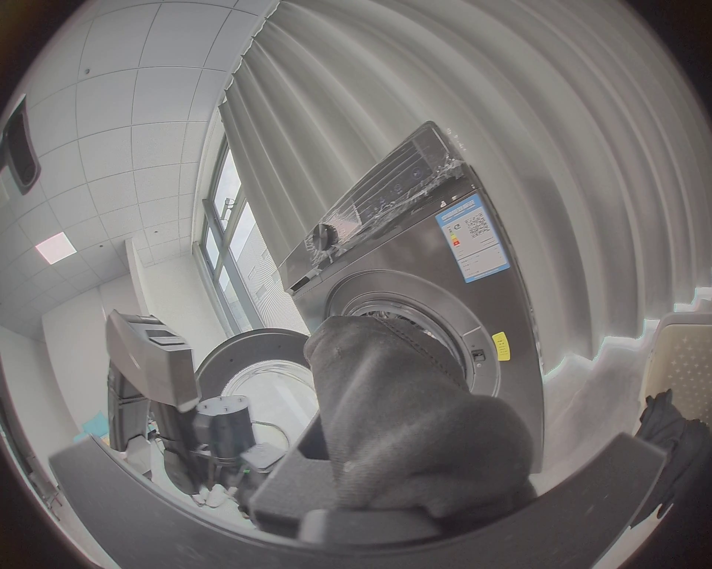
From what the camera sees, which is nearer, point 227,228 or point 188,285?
point 227,228

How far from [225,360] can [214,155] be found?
275.7 cm

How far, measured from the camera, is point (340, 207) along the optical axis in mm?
366

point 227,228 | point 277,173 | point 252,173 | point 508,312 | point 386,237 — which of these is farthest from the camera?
point 227,228

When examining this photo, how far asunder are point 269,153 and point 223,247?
2080 millimetres

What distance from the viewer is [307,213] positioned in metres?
0.983

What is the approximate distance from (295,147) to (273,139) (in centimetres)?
25.8

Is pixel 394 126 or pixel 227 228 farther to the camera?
pixel 227 228

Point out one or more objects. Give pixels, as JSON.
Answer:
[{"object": "basket", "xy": [682, 356]}, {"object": "garment", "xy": [409, 430]}]

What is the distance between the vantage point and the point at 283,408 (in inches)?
17.20

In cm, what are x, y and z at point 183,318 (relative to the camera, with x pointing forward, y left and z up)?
(280.8, 320.8, -63.7)

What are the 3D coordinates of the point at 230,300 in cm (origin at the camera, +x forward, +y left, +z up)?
(313.4, 228.7, -28.6)

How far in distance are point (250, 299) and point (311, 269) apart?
2.450m

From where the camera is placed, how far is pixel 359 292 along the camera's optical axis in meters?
0.422

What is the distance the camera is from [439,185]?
0.234 metres

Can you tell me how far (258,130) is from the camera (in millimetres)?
969

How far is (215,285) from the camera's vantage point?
3.286 metres

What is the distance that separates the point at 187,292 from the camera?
300.7cm
